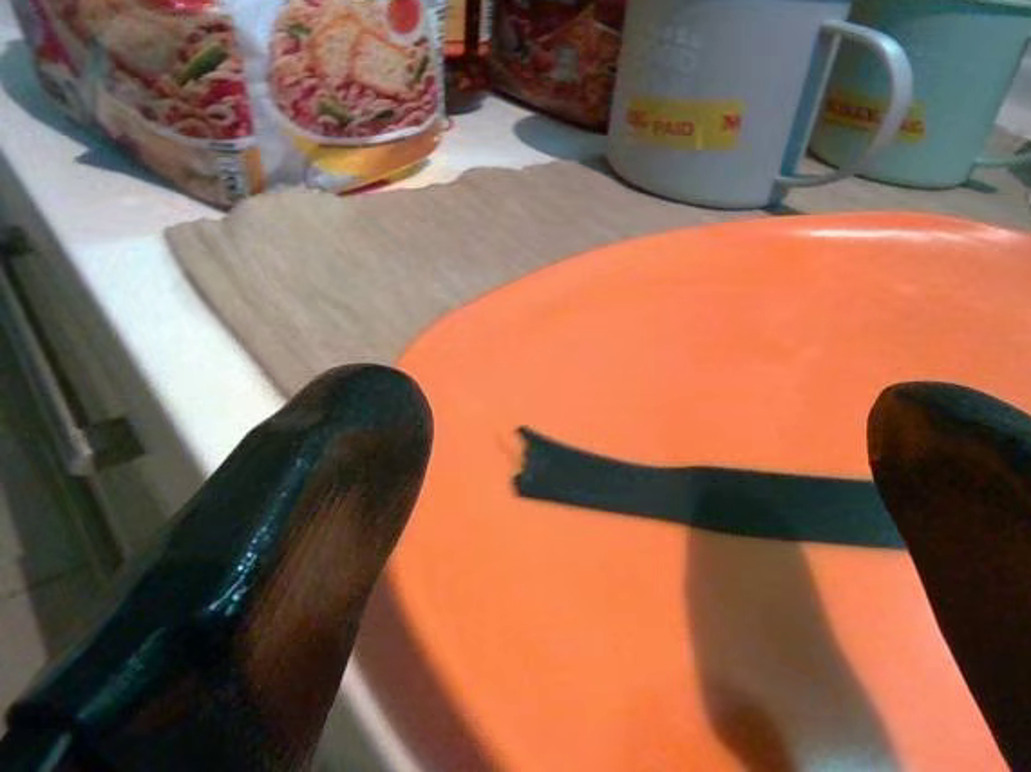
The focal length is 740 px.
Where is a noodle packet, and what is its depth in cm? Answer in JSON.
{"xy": [255, 38], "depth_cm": 20.2}
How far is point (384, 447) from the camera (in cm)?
8.6
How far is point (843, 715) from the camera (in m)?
0.104
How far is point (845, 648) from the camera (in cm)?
11.3
